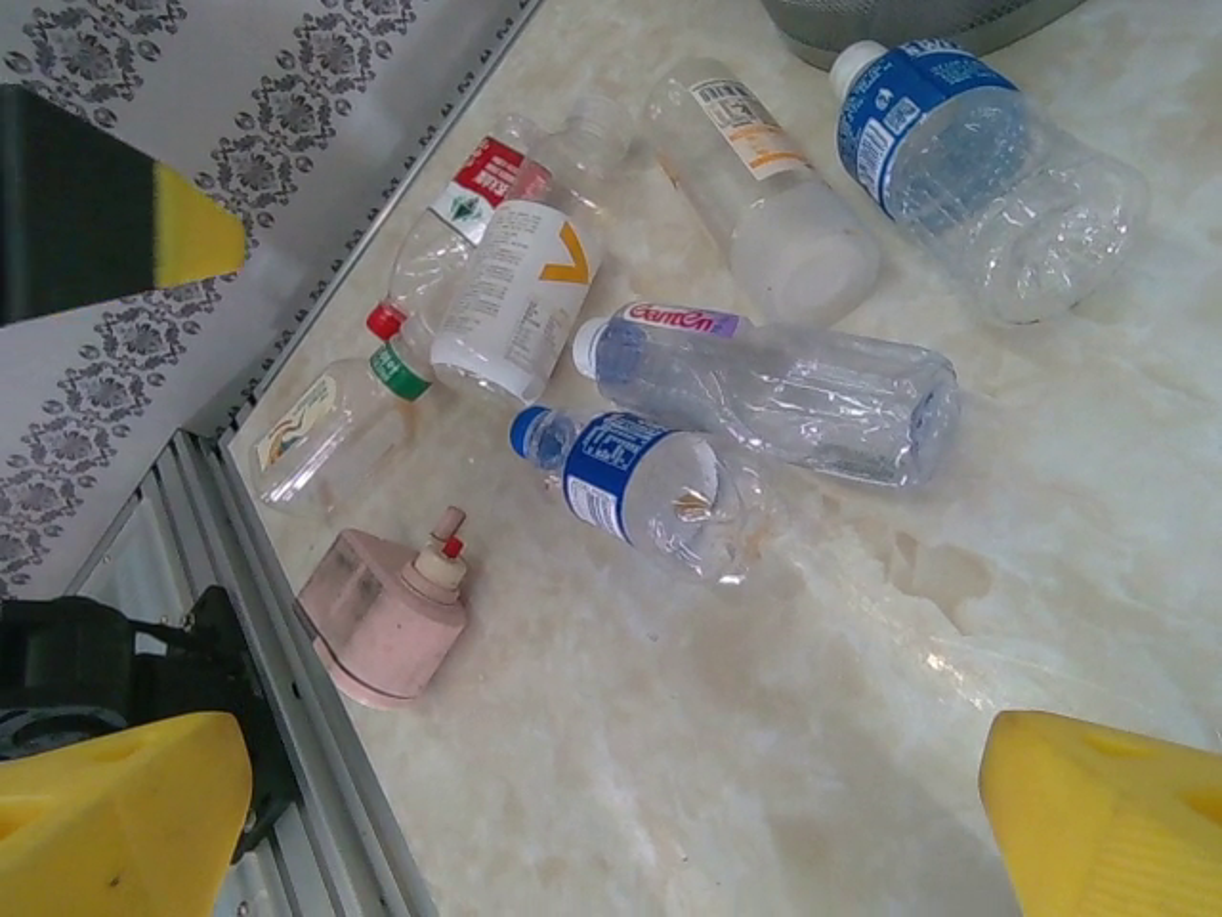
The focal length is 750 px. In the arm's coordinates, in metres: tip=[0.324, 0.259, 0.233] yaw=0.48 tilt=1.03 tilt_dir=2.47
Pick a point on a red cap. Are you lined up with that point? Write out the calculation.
Red cap: pixel (384, 319)
Going straight down, the gripper lands at: (970, 797)
Offset right in the picture ≈ -0.295 m
Offset up in the picture ≈ 0.295 m
Picture right, in the arm's axes = (cos(yaw), sin(yaw)) = (cos(0.48), sin(0.48)) = (0.887, 0.462)
Picture up, in the arm's axes = (-sin(yaw), cos(yaw)) = (-0.462, 0.887)
Move = offset right · picture right + offset up · picture up = -0.295 · (0.887, 0.462) + 0.295 · (-0.462, 0.887) = (-0.398, 0.125) m
Goal = tip + move = (0.324, 0.259) + (-0.398, 0.125) = (-0.074, 0.384) m
Length of the move = √((-0.398)² + 0.125²) = 0.417 m
Lined up (within 0.02 m)? 0.417 ≥ 0.02, so no
